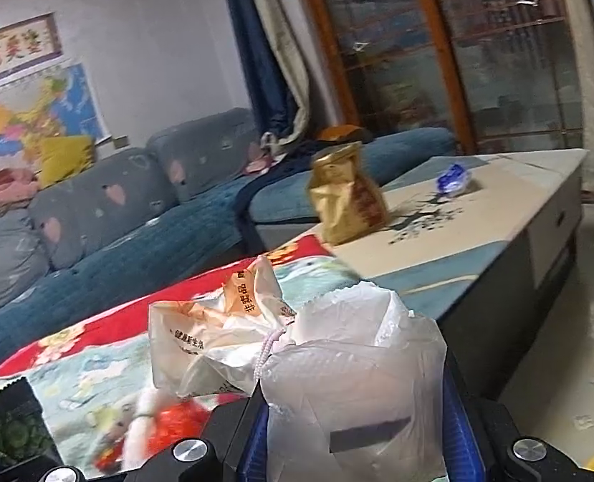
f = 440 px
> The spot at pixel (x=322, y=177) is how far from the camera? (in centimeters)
117.3 centimeters.
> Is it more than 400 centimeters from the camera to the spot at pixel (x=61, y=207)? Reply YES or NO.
NO.
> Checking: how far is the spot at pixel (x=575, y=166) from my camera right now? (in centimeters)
120.6 centimeters.
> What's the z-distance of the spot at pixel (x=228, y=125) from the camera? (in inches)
127.8 inches.
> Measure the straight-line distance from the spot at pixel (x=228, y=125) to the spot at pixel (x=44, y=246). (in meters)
1.600 meters.
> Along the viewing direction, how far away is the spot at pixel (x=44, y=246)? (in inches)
94.1 inches.
